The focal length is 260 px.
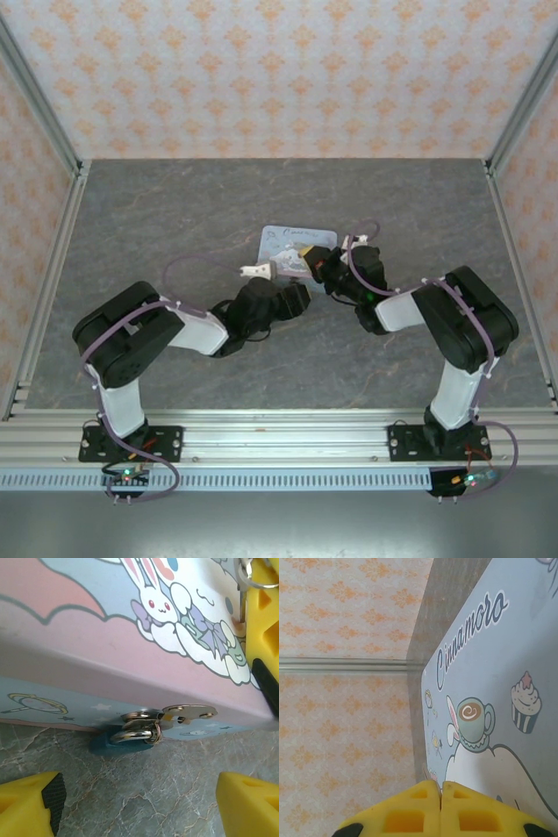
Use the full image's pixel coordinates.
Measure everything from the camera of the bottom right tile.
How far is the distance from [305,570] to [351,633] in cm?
20.2

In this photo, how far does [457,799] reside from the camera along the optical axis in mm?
76

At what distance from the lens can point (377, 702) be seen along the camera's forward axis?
0.790 metres

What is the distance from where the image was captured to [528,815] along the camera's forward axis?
0.065 m

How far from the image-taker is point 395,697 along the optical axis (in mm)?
805

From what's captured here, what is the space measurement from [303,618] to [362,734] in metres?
0.331

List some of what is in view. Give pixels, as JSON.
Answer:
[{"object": "cartoon lid", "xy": [547, 672]}]

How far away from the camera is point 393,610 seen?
59.8 centimetres

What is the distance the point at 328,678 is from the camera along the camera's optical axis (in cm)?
79.0

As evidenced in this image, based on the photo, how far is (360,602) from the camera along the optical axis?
1.874ft

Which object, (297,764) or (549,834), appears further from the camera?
(297,764)

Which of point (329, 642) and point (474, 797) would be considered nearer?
point (474, 797)

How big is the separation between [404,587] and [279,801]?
57.8 cm

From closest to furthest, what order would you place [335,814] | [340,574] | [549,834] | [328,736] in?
[549,834] < [340,574] < [335,814] < [328,736]

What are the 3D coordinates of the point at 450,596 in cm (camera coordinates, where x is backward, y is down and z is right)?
(-36.4, -14.2, 4.5)

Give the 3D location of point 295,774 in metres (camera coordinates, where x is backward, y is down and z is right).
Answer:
(-0.687, 0.194, -0.308)

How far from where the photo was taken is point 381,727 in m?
0.766

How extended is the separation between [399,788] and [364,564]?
542 millimetres
